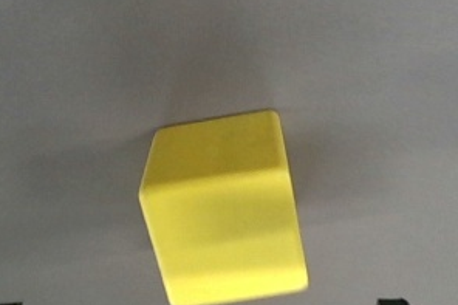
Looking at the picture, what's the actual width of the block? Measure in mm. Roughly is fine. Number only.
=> 49
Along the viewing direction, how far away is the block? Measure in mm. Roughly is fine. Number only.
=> 195
